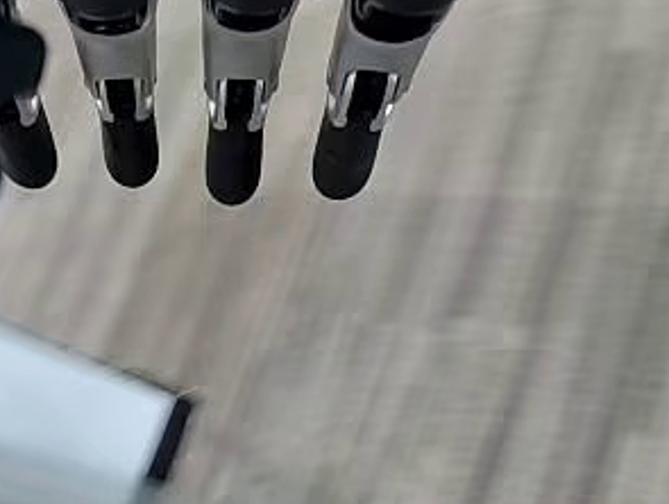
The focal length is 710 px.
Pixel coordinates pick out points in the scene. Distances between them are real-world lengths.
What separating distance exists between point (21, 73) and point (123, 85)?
0.306ft

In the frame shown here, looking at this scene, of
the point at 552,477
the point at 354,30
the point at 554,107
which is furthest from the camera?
the point at 554,107

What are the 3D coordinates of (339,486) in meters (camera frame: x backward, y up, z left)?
(-0.756, -0.250, -0.007)

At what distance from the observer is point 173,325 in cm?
95.0

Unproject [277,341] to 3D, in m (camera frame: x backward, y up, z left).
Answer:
(-0.868, -0.108, 0.067)

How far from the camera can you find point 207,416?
0.864m

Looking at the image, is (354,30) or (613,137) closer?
(354,30)

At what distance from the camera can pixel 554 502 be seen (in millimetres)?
669

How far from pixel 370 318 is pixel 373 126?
26.49 inches

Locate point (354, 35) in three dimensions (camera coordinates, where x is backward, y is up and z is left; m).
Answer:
(-0.138, 0.038, -0.003)

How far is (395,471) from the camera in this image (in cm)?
73.7

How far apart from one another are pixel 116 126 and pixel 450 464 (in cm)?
61.6

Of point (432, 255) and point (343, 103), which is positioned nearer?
point (343, 103)

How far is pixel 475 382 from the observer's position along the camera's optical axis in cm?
74.8

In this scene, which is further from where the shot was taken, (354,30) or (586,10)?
(586,10)

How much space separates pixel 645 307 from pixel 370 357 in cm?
25.7

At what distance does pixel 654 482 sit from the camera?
64.7 centimetres

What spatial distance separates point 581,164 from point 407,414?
0.304 m

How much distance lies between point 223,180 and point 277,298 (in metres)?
0.720

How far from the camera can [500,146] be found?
859 millimetres

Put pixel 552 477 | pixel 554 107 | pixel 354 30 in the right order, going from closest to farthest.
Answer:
pixel 354 30 < pixel 552 477 < pixel 554 107

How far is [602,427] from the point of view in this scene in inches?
26.85

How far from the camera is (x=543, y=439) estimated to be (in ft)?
2.288
